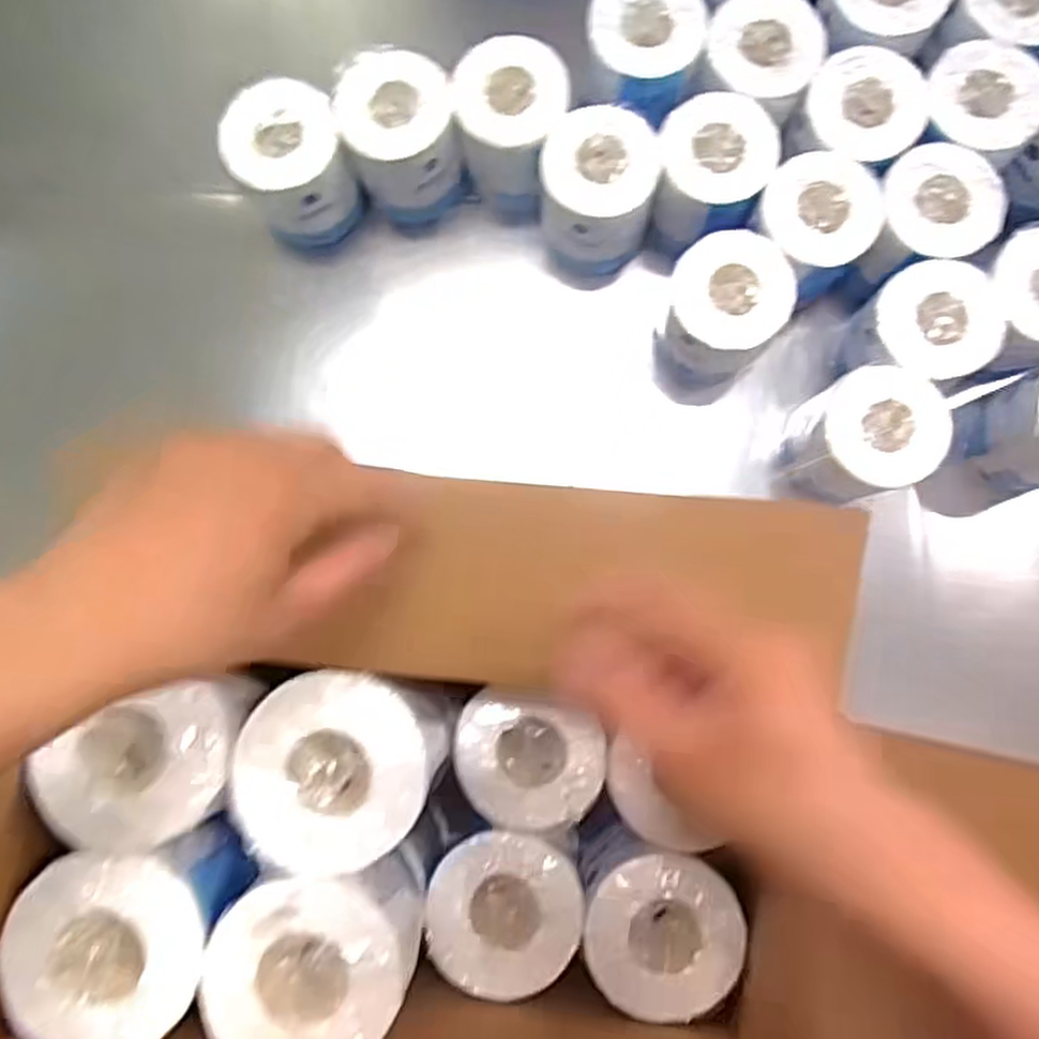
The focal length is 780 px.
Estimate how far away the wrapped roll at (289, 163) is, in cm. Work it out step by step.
Edge pixels: (257, 81), (317, 249)
True span: about 15.9 cm
Span in pixels = sqrt((317 - 257)^2 + (249 - 81)^2) = 178 px
Depth = focal length * true span / span in pixels = 780 * 15.9 / 178 = 69.7 cm
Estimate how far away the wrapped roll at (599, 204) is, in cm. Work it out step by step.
Edge pixels: (599, 104), (599, 280)
True span: about 15.8 cm
Span in pixels = 280 - 104 = 176 px
Depth = focal length * true span / span in pixels = 780 * 15.8 / 176 = 70.0 cm
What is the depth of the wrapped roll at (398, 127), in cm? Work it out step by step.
Edge pixels: (385, 47), (419, 227)
True span: about 16.5 cm
Span in pixels = sqrt((419 - 385)^2 + (227 - 47)^2) = 183 px
Depth = focal length * true span / span in pixels = 780 * 16.5 / 183 = 70.3 cm
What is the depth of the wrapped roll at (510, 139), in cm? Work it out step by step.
Edge pixels: (512, 34), (512, 221)
True span: about 16.9 cm
Span in pixels = 221 - 34 = 187 px
Depth = focal length * true span / span in pixels = 780 * 16.9 / 187 = 70.5 cm
